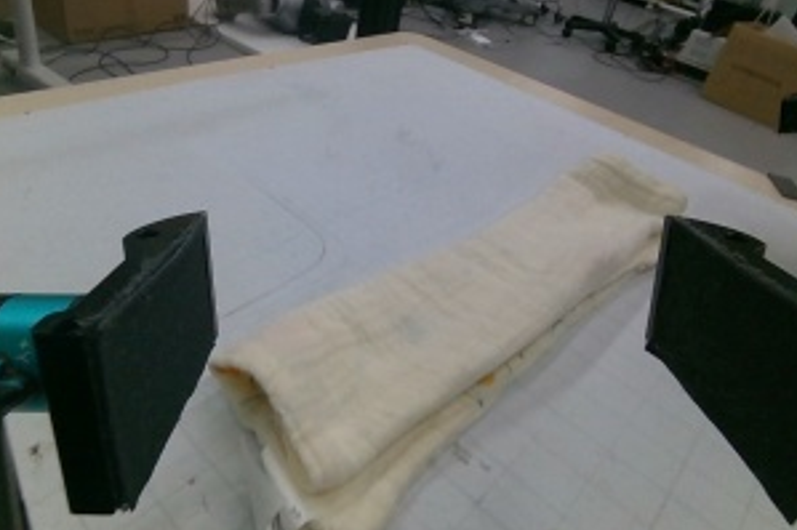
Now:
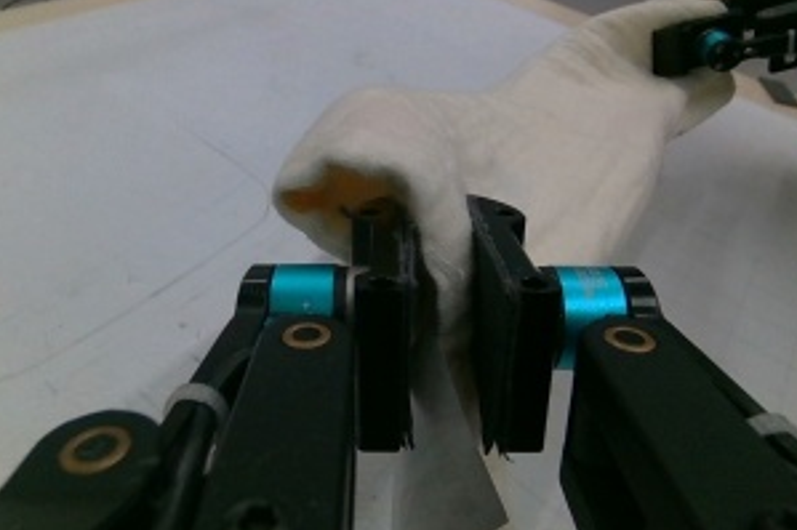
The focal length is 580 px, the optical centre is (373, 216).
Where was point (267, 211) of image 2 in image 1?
[323, 256]
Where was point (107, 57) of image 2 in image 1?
[190, 122]
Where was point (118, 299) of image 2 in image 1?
hidden
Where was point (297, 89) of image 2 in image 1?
[348, 158]
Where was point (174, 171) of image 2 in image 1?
[245, 218]
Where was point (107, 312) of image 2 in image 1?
hidden
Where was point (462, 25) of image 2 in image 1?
[494, 113]
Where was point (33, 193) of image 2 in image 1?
[130, 227]
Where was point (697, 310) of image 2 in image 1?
hidden
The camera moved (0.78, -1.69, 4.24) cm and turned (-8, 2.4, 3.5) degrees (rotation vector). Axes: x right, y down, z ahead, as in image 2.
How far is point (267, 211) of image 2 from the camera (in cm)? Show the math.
Same point in image 1: (323, 256)
Lens distortion: small
Corrected for the turn = (323, 256) rotated by (8, -2.4, -3.5) degrees = (298, 179)
Parallax in y = 179 - 211 = -32 px
Pixels from centre = 179 - 216 = -37 px
Depth = (focal length · move down - pixels from centre · move ahead) / parallax = (580 · (-1.69) - (-37) · 4.24) / (-32) = (-980.2 - (-156.88)) / (-32) = -823.32 / (-32) = 25.7 cm
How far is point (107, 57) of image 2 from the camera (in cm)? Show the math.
Same point in image 1: (190, 122)
Lens distortion: small
Corrected for the turn = (190, 122) rotated by (8, -2.4, -3.5) degrees = (148, 47)
Parallax in x = 148 - 107 = 41 px
Pixels from centre = 148 - 373 = -225 px
Depth = (focal length · move right - pixels from centre · move ahead) / parallax = (580 · 0.78 - (-225) · 4.24) / 41 = (452.4 - (-954)) / 41 = 1406.4 / 41 = 34.3 cm
